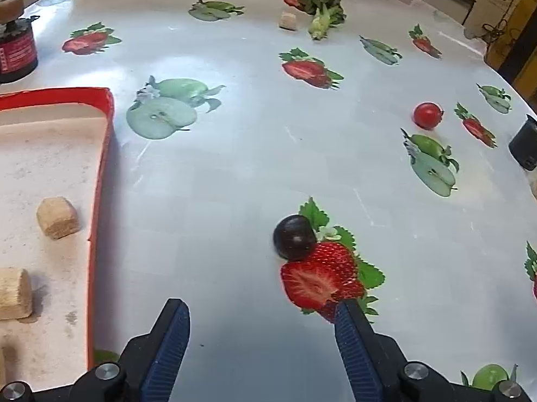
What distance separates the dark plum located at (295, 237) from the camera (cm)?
20.1 centimetres.
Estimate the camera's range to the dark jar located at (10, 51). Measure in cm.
23.5 centimetres.
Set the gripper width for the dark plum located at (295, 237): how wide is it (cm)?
2.6 centimetres.
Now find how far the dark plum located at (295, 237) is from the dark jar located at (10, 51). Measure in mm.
329 millimetres.
